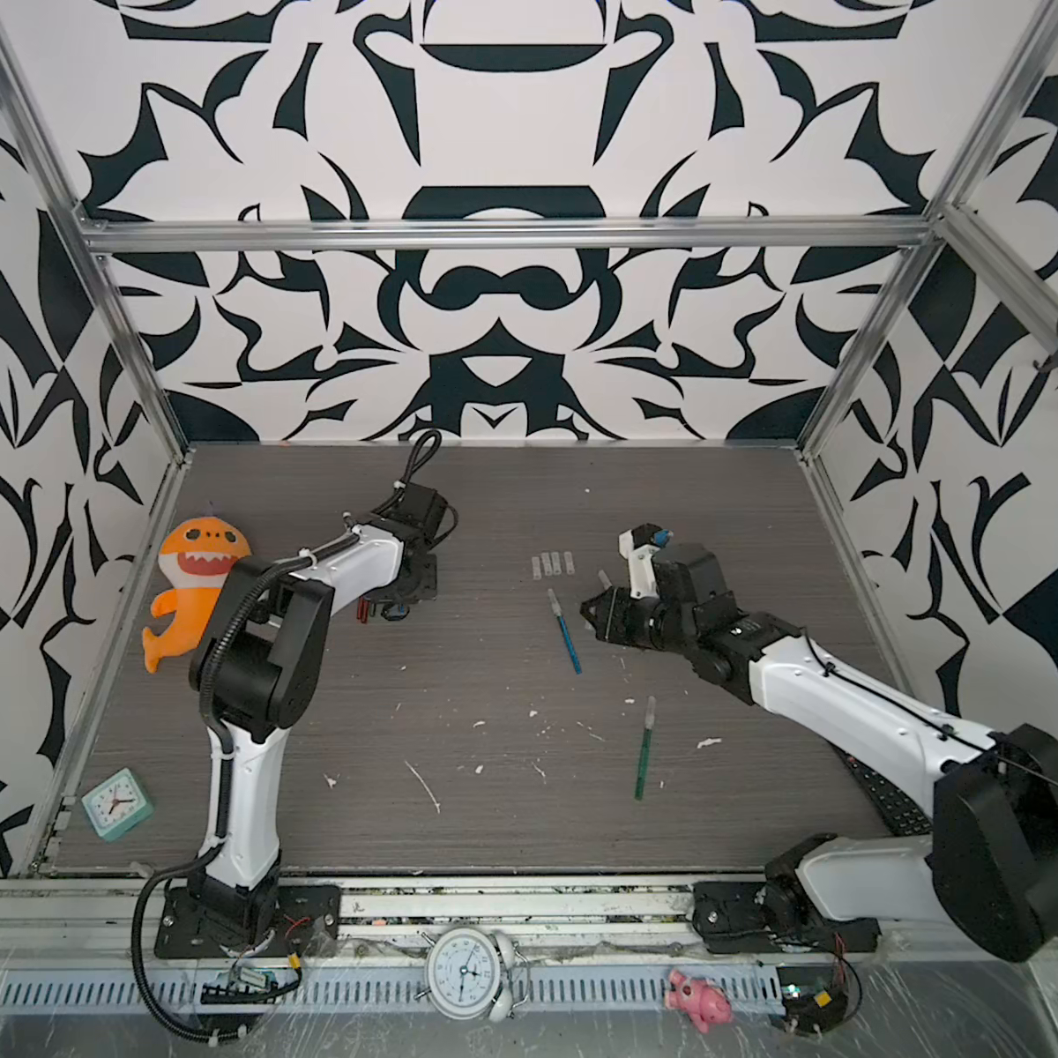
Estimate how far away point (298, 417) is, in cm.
122.5
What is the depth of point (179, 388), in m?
1.183
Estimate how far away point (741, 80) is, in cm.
80.9
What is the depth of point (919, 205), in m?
0.928
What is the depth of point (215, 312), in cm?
106.1
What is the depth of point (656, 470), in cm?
122.4
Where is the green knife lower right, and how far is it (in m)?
(650, 718), 0.897 m
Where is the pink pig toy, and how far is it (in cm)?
(699, 998), 68.9 cm
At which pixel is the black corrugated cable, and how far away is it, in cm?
(209, 846), 63.4 cm
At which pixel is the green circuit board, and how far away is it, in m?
(812, 1007), 0.714 m
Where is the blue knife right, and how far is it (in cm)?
(569, 645), 97.6 cm
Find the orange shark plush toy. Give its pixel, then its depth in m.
(196, 558), 0.959 m
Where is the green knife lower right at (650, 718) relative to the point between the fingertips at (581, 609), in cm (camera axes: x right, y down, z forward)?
9.7, 15.0, 2.6
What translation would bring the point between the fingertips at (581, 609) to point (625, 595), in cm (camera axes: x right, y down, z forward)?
3.4, -3.0, -9.7
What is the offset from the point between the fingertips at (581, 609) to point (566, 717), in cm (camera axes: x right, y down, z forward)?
-1.4, 15.2, 3.9
